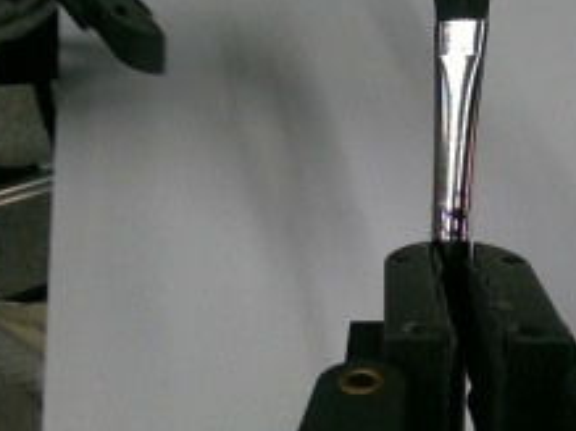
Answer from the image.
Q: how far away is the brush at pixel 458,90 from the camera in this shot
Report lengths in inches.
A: I'd estimate 3.4 inches.
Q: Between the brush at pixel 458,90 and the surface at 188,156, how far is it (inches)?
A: roughly 8.8 inches
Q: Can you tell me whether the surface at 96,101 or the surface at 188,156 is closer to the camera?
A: It's the surface at 188,156.
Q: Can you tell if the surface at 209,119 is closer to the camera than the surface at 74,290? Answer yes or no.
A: No
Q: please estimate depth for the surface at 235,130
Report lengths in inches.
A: Estimated at 11.7 inches.
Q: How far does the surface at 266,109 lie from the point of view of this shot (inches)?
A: That's 11.9 inches.
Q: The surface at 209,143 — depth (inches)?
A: The camera is 11.7 inches from the surface at 209,143.
